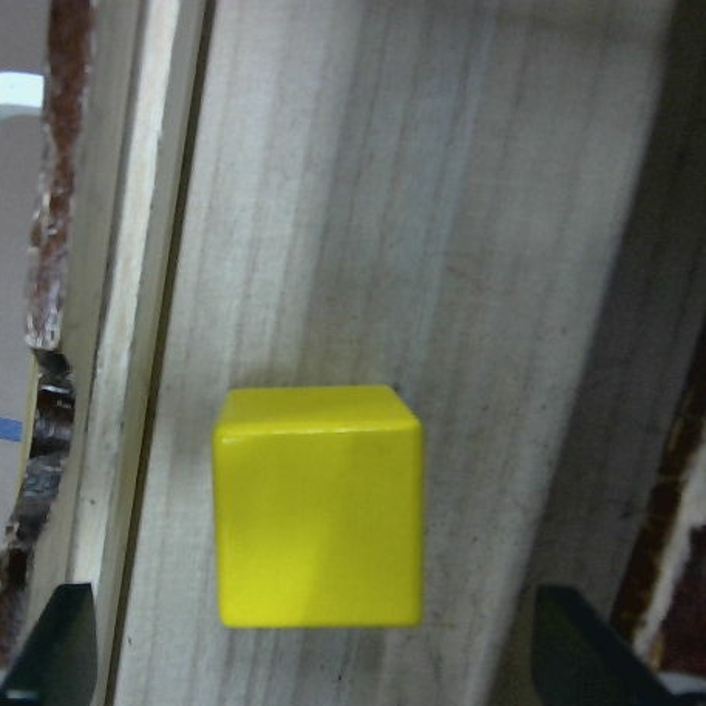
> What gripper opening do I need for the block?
Just about 1.9 inches.
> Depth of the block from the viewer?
Maybe 6.5 inches.
